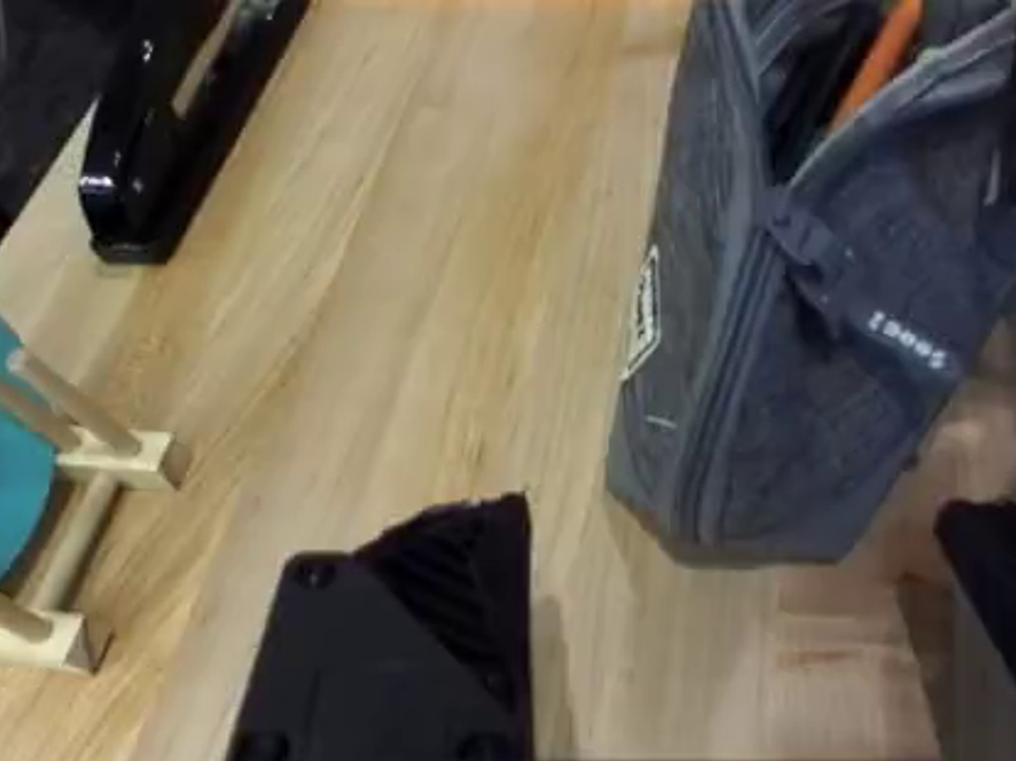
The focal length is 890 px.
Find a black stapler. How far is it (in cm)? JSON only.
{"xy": [204, 47], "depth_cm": 40.4}
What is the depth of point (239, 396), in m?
0.336
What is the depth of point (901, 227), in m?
0.225
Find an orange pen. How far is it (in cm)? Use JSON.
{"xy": [879, 50], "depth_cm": 30.3}
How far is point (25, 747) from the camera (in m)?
0.280
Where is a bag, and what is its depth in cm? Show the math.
Position in the image: (830, 278)
Opposite edges: (799, 558), (887, 87)
Span in pixels = √((887 − 799)² + (558 − 87)²) = 479 px
True span ≈ 12.2 cm
Depth = focal length × true span / span in pixels = 890 × 12.2 / 479 = 22.7 cm
